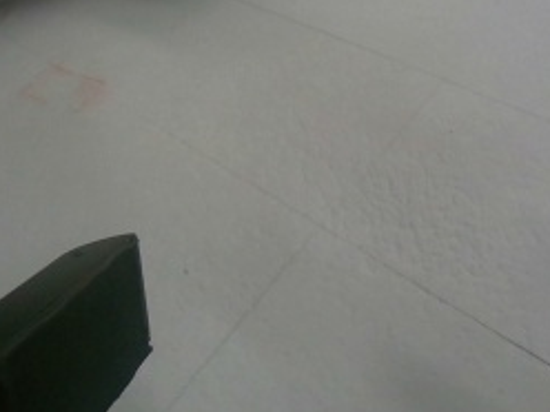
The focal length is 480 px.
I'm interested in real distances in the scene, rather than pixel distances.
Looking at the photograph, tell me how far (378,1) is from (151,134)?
13.7 centimetres

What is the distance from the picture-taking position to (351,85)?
228mm

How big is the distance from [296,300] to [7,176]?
0.521 feet

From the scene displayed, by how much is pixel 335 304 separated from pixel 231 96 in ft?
0.396

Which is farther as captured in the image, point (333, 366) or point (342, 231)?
point (342, 231)

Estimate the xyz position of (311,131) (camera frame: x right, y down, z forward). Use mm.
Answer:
(17, -33, 218)

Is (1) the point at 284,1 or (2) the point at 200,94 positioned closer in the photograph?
(2) the point at 200,94

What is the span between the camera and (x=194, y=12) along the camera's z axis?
0.286 m

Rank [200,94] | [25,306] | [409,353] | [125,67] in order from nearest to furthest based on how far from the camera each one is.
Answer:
[25,306]
[409,353]
[200,94]
[125,67]

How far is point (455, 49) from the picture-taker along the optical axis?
22.5cm

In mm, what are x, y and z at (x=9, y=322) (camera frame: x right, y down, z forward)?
(-34, 15, 67)

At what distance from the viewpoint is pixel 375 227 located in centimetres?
18.5

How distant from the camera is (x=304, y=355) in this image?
0.166 metres

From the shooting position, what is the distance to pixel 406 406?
0.149 meters

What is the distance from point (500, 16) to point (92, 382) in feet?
0.791

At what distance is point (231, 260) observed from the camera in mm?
193

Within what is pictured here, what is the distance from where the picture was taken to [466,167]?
190 mm

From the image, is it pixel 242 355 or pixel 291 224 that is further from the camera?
pixel 291 224

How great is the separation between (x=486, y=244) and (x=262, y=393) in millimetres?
96

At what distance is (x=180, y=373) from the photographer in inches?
6.84

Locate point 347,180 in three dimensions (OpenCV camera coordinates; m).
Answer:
(0.031, -0.011, 0.200)

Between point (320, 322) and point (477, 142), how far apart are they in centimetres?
10.0

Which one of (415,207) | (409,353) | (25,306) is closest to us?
(25,306)
